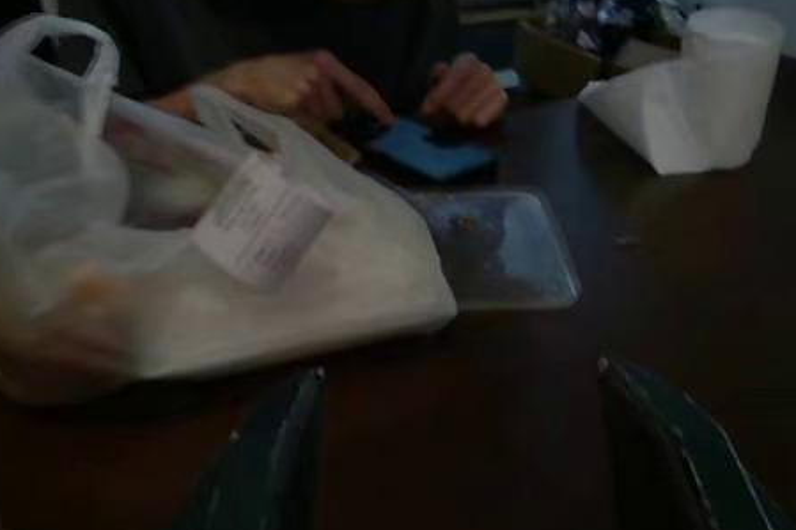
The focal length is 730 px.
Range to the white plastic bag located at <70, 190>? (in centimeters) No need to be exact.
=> About 38 cm
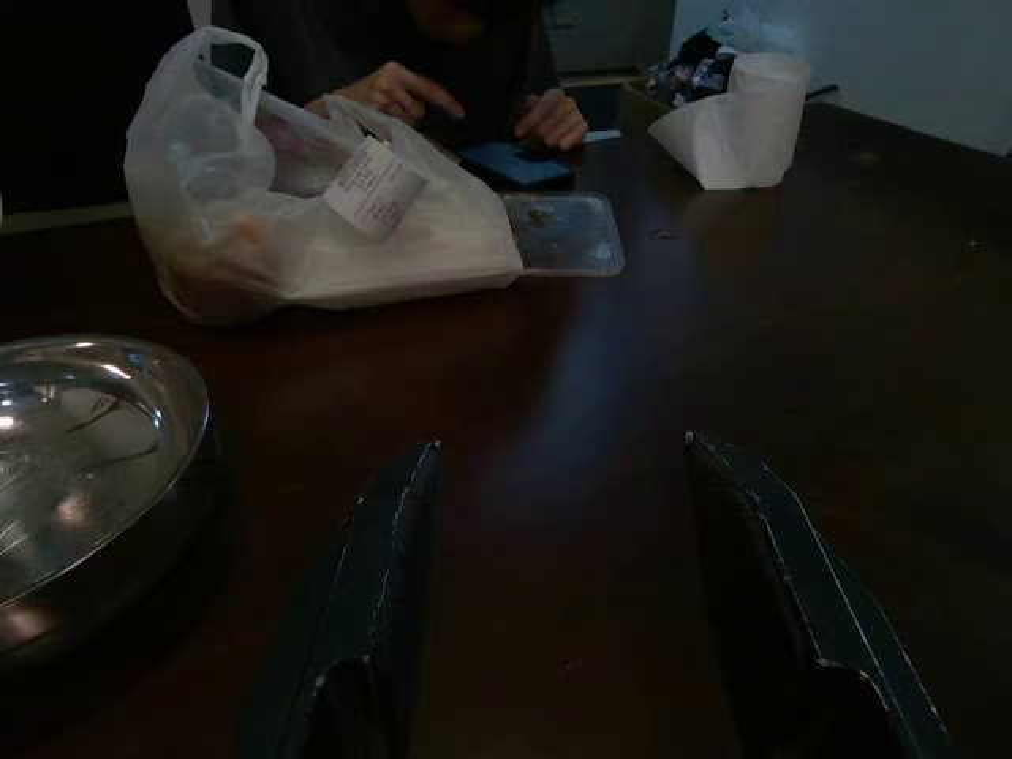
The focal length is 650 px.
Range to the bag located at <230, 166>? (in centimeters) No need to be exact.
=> About 45 cm
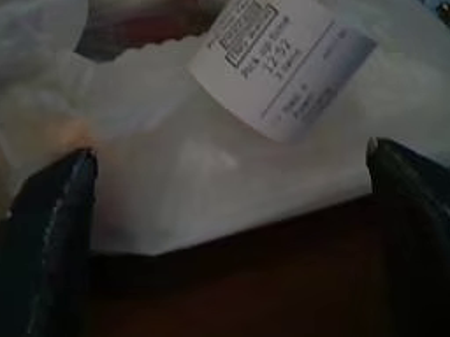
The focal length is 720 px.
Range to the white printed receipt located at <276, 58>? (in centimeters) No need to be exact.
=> About 27 cm
